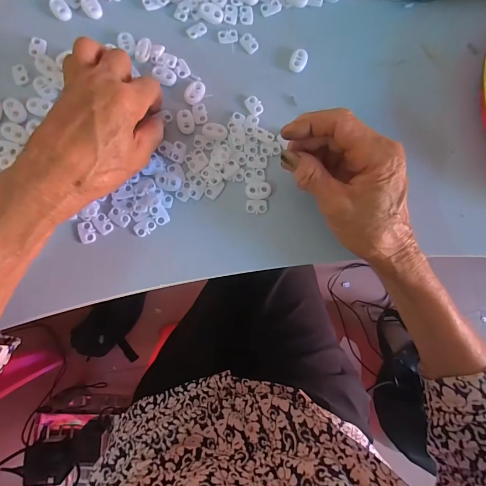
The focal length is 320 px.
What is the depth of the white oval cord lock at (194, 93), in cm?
28.8
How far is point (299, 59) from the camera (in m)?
0.294
